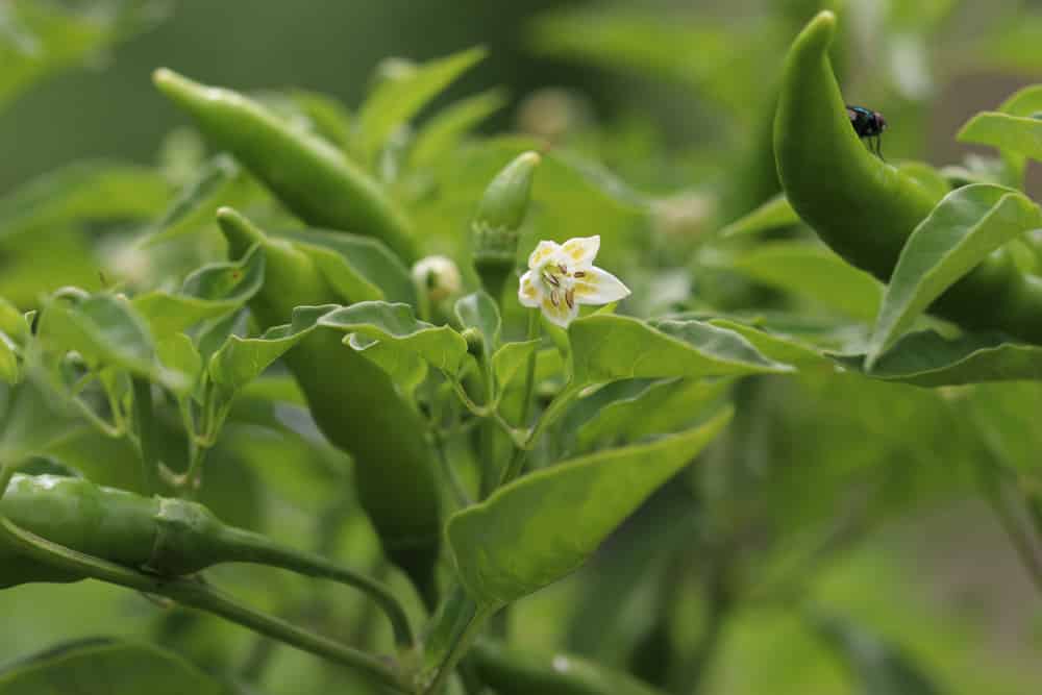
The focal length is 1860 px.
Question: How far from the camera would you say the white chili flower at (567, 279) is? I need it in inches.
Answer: Around 13.2 in.

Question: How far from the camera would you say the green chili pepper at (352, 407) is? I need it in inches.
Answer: Around 14.0 in.

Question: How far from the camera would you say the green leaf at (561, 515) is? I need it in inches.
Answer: Around 12.2 in.

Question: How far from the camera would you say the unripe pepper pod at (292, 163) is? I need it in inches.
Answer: Around 15.3 in.

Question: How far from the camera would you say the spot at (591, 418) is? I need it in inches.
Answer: Around 14.0 in.

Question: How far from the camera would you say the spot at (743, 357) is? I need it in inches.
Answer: Around 12.2 in.

